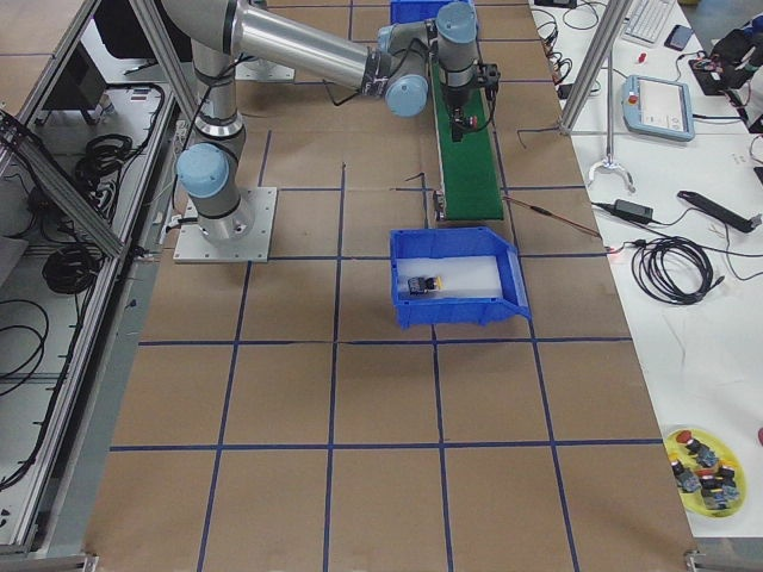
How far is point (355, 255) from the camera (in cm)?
118.5
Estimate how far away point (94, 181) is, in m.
2.126
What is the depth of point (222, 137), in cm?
108.5
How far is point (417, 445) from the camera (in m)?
0.947
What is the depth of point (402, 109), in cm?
82.4
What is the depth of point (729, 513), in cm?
93.3
